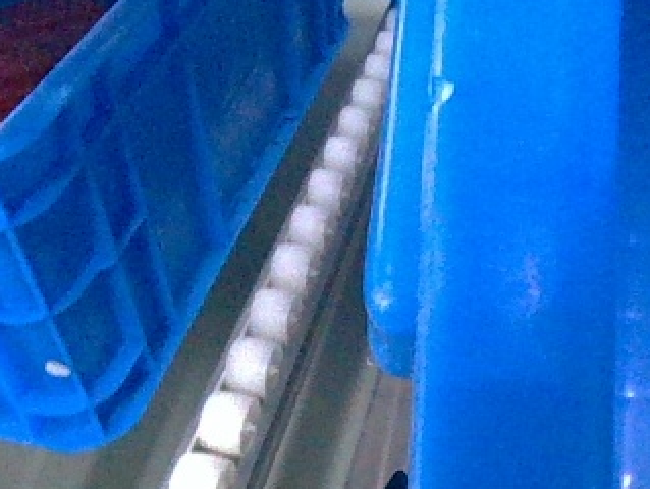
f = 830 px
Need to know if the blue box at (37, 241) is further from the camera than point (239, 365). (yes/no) no
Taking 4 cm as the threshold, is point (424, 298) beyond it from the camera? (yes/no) yes
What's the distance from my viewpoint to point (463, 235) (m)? 0.066
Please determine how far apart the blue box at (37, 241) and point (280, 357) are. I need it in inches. 6.2
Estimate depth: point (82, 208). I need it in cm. 33.1
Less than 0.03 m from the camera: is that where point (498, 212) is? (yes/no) no
